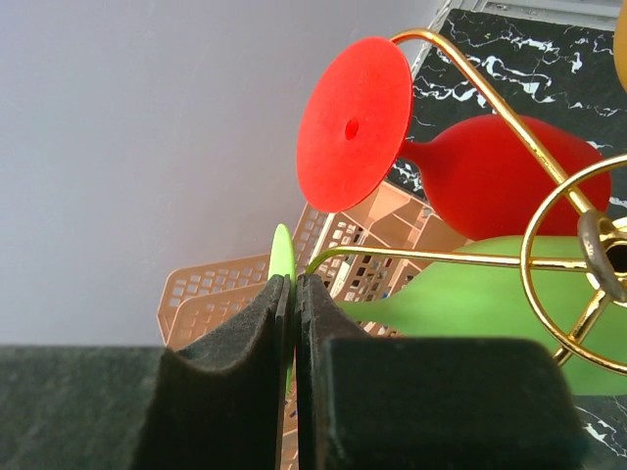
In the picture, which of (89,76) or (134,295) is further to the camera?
(134,295)

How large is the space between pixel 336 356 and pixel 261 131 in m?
0.585

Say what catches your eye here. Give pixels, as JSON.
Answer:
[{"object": "wine glass rack", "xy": [588, 235]}, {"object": "red wine glass", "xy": [490, 176]}, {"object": "green wine glass", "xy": [460, 294]}, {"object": "peach lattice basket", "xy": [211, 294]}]

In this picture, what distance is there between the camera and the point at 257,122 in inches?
22.85

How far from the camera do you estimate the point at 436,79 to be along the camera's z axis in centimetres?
56.8

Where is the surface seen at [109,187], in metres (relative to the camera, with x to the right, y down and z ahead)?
(-0.292, -0.073, 0.545)

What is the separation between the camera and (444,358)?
0.033 m

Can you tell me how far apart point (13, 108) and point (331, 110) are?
18.53 inches

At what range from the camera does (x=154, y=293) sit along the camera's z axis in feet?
2.199

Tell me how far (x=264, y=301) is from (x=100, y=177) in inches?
20.45

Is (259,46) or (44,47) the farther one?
(259,46)

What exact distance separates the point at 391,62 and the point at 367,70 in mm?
13

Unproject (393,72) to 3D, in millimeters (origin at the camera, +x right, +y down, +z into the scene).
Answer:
(30, -62, 144)

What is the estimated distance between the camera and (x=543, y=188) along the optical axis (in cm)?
18.8

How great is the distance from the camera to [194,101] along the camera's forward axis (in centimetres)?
52.9

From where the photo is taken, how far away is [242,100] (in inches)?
21.81

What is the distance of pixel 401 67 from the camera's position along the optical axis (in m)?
0.141

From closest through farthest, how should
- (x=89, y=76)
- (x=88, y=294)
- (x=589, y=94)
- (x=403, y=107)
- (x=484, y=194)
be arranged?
(x=403, y=107) → (x=484, y=194) → (x=589, y=94) → (x=89, y=76) → (x=88, y=294)
